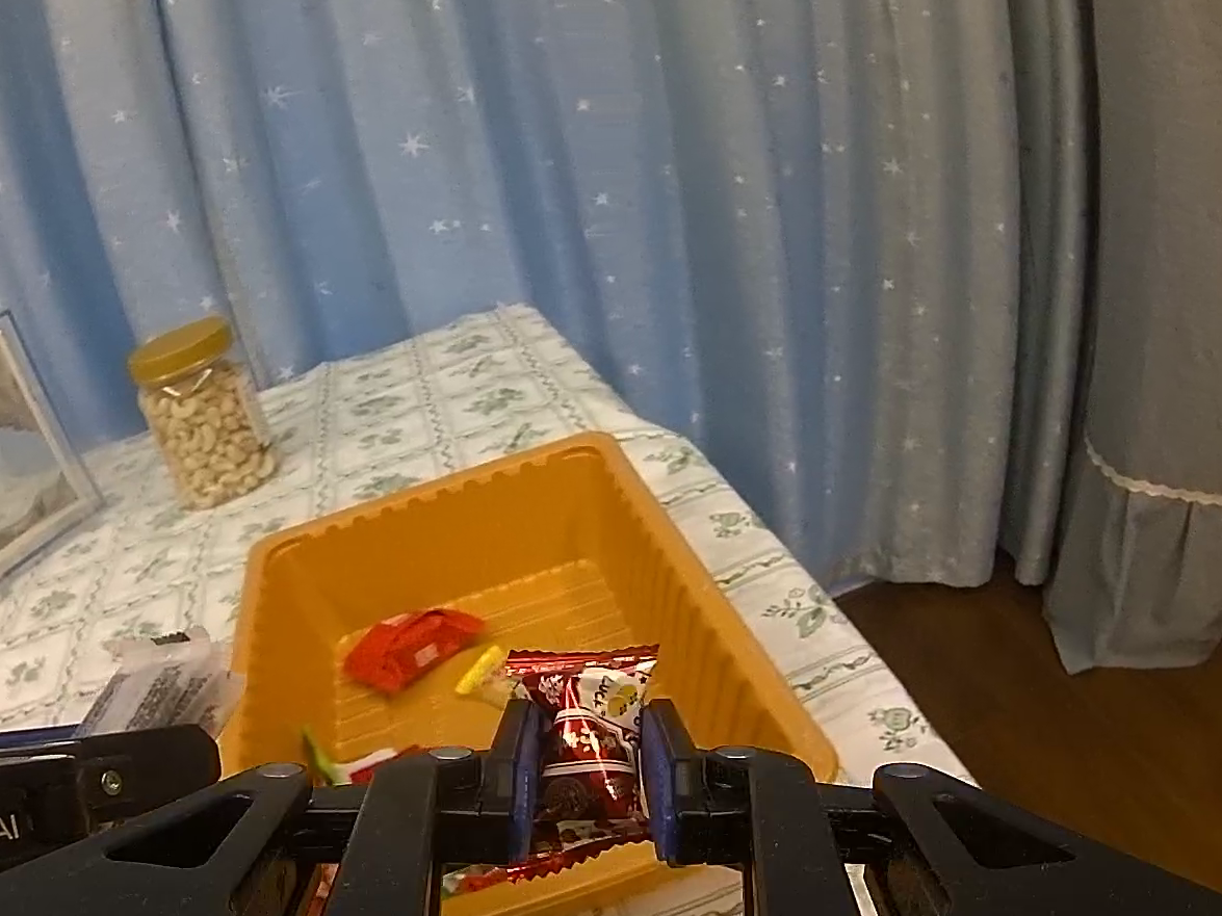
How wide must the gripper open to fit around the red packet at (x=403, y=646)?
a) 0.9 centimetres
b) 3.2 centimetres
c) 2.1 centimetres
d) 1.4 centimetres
b
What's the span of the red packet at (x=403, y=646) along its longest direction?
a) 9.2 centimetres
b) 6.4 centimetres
b
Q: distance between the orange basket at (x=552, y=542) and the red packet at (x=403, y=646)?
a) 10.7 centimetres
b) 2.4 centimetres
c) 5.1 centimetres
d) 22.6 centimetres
a
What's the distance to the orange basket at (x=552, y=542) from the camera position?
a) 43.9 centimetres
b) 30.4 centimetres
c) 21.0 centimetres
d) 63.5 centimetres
a
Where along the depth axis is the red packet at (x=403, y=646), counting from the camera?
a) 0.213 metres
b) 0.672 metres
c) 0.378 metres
c
